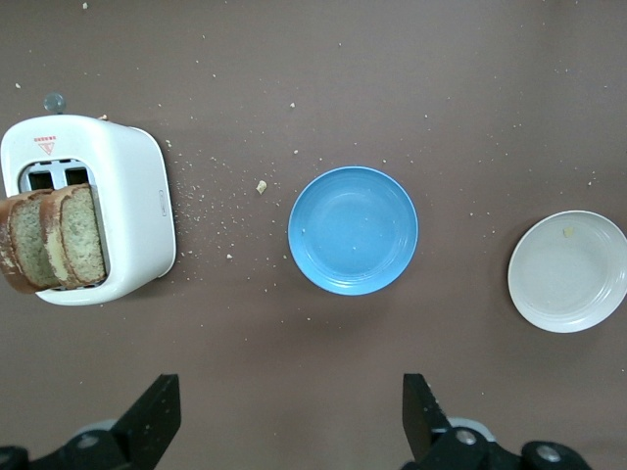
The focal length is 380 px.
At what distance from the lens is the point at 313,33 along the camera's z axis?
0.558m

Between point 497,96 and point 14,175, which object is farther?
point 497,96

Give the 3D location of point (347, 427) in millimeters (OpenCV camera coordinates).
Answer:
(53, 325, 651)

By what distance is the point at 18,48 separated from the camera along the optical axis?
556mm

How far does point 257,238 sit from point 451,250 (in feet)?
1.017

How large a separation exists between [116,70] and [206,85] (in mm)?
136

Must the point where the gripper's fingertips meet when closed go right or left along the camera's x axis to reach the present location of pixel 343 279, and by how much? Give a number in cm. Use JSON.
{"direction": "right", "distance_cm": 5.3}

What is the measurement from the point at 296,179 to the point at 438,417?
50.0cm

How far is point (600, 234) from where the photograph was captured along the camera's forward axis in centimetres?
58.5

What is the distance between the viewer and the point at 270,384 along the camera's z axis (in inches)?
25.12

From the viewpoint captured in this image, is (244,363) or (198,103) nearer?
(198,103)

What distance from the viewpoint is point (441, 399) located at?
2.115 feet

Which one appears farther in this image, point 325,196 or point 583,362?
point 583,362

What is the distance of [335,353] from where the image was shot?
63.1 cm

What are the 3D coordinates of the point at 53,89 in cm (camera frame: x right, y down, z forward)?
(-39.5, -22.5, 56.5)

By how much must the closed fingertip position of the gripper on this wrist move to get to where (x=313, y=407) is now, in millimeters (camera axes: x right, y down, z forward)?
(6, 226, 481)

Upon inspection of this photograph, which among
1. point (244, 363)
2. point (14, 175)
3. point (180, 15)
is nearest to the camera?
point (14, 175)

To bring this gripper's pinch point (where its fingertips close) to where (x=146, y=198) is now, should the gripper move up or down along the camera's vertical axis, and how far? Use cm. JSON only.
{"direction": "up", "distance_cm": 11.6}

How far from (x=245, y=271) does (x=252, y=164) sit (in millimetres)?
169

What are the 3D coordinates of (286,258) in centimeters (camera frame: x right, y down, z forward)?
(-4.8, 3.2, 60.7)

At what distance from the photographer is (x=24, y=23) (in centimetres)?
55.1

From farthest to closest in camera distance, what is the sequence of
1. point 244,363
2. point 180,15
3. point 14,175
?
point 244,363 > point 180,15 > point 14,175

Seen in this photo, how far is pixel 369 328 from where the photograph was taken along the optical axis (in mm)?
625

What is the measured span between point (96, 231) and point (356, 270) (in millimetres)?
363

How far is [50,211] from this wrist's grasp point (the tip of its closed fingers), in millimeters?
333

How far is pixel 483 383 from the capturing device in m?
0.640

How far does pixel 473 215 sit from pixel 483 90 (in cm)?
19.1
